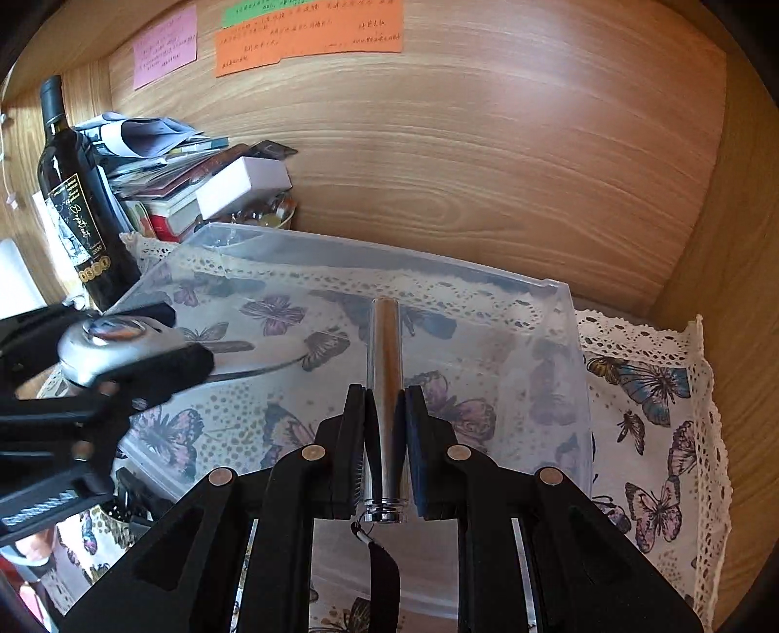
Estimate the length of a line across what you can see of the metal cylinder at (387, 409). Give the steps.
Real size ≈ 1.4 cm
Edges: (368, 409), (404, 409)
Size in pixels = 404 - 368 = 36 px
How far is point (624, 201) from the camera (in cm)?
19.2
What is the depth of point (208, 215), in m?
0.244
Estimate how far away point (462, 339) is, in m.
0.216
